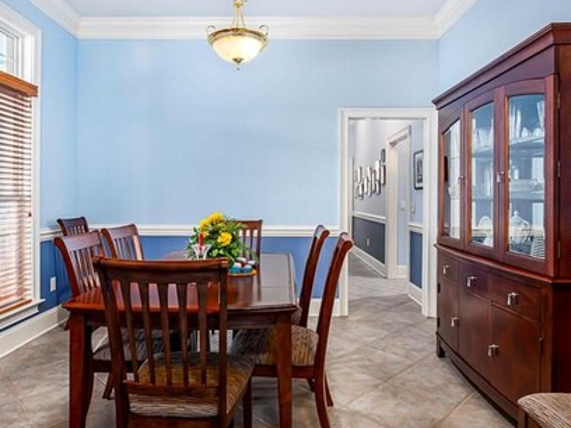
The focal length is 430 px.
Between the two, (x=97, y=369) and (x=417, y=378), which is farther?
(x=417, y=378)

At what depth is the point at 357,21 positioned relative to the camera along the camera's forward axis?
4009 mm

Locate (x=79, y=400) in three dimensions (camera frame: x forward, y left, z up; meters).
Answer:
(1.81, 0.85, -0.76)

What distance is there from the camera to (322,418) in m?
2.05

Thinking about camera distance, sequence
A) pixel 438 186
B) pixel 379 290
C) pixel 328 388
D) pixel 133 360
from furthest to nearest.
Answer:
pixel 379 290, pixel 438 186, pixel 328 388, pixel 133 360

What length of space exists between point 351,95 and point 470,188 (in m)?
1.89

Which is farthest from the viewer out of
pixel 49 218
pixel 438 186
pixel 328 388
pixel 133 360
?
pixel 49 218

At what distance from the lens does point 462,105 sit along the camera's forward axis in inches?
105

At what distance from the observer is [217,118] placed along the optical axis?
4175 mm

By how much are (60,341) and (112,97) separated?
2272 millimetres

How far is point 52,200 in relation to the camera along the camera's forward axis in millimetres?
3775

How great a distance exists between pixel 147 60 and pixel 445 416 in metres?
3.83

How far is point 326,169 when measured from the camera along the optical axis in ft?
13.8

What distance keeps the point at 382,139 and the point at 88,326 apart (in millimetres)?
5890

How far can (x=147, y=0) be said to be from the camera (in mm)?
3624

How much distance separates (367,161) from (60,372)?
20.2ft

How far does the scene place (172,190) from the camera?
424 centimetres

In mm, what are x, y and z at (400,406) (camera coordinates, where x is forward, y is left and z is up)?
(2469, -644, -1065)

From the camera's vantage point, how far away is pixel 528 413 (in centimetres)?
159

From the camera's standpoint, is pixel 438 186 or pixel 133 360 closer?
pixel 133 360

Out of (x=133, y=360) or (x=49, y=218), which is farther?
(x=49, y=218)

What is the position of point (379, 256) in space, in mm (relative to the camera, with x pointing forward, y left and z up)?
(6787, -1485, -652)

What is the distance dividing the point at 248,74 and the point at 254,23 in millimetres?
494
